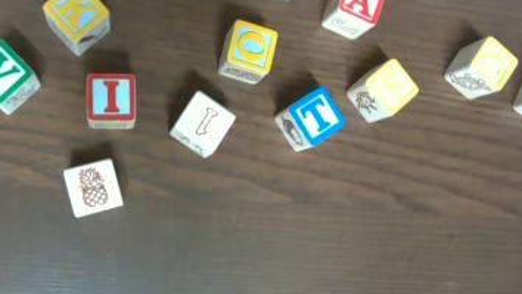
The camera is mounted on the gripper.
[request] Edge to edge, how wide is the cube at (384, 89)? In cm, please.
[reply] Close to 4.1 cm.
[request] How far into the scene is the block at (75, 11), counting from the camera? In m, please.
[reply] About 0.297 m from the camera.
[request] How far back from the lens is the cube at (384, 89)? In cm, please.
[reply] 32.8 cm.
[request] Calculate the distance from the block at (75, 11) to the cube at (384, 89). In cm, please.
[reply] About 21.0 cm apart.
